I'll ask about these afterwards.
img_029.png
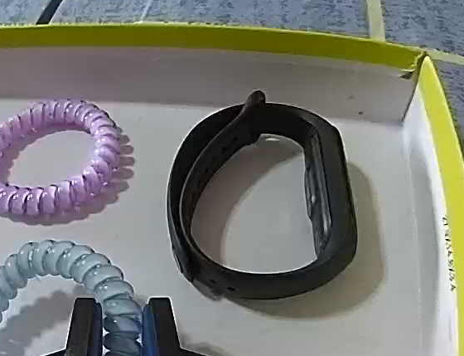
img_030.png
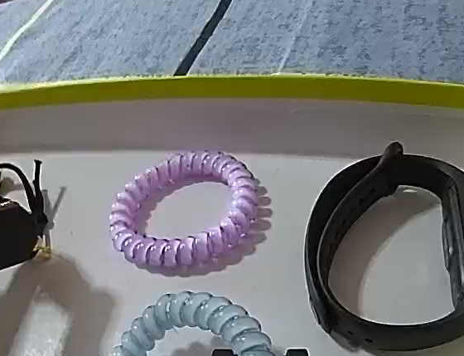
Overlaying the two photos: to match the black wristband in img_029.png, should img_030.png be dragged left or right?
left
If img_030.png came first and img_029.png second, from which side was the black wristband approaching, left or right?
right
